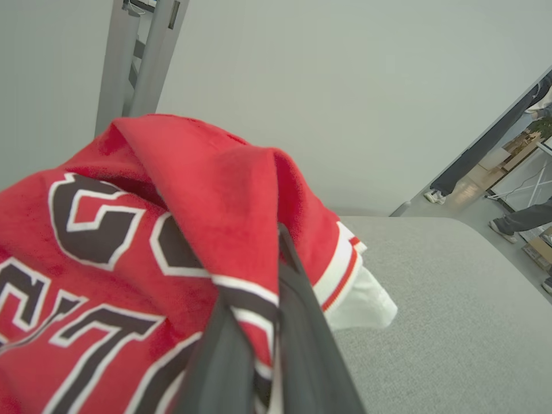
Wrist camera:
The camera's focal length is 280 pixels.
What distance is the surface at (268, 71) from the camera at, in metres? Answer: 0.478
The surface at (74, 125) or the surface at (411, 114): which one is farther away from the camera? Answer: surface at (411, 114)
Distance of the surface at (41, 125) from camera < 0.6 m? Answer: yes
Estimate the camera's range to the surface at (363, 363). Give it in metres. Answer: 0.259
